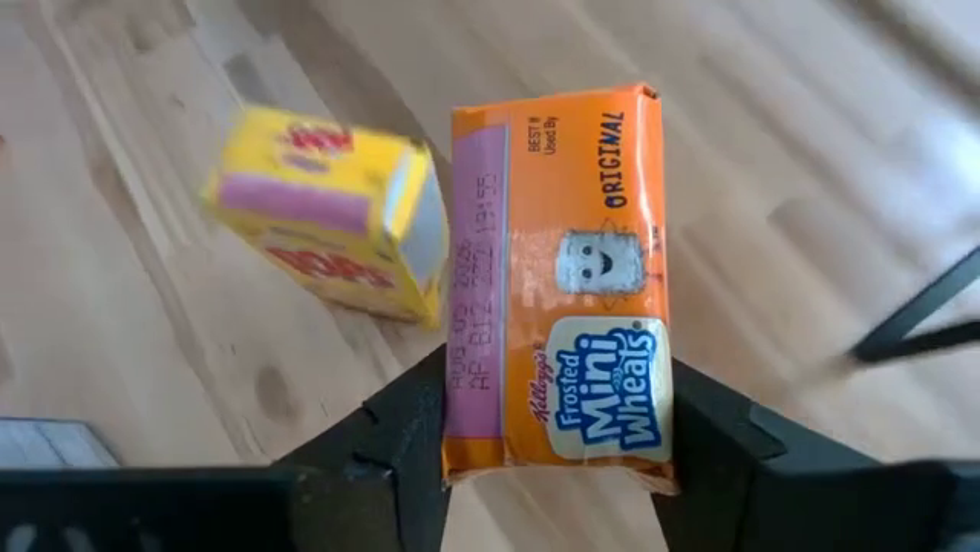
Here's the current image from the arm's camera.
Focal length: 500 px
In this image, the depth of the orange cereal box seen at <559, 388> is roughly 8.0 centimetres.
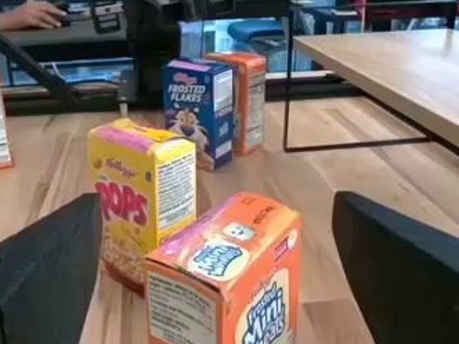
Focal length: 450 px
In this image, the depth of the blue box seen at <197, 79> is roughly 49.9 centimetres.
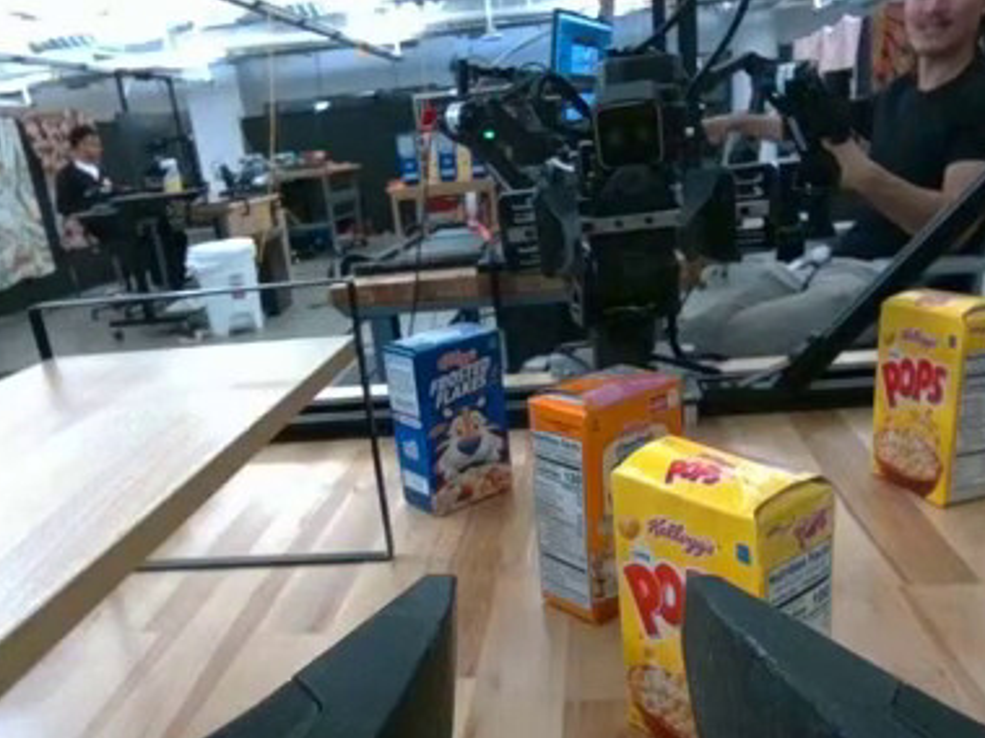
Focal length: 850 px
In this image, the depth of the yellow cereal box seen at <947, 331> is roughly 50.5 centimetres.
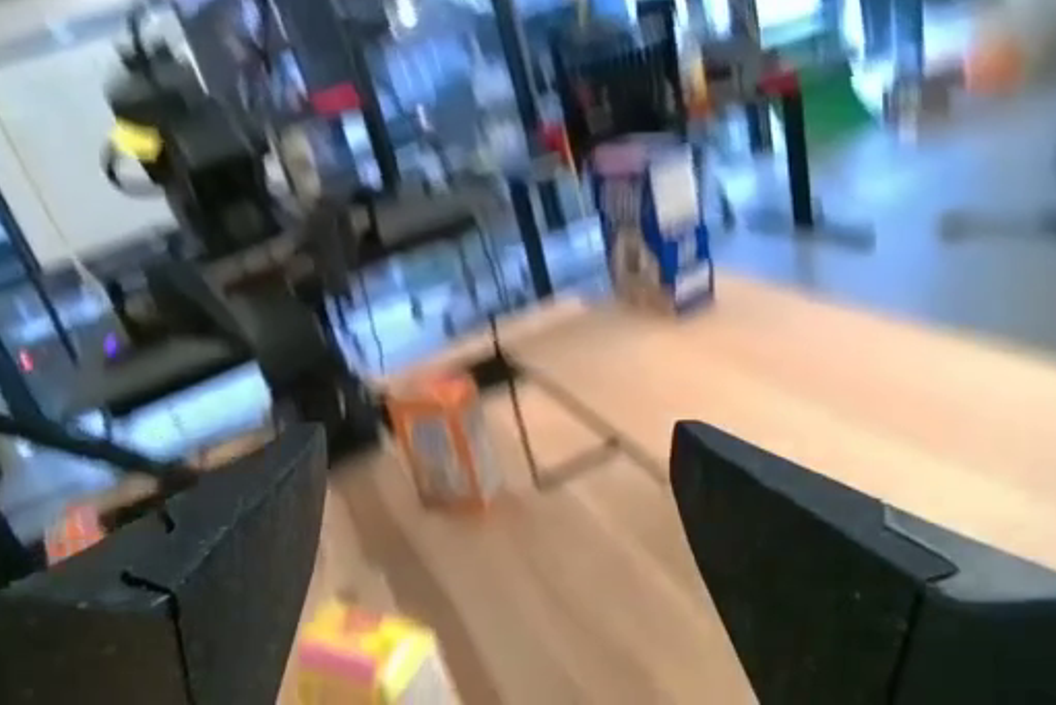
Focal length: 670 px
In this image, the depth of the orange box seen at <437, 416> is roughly 57.3 centimetres.
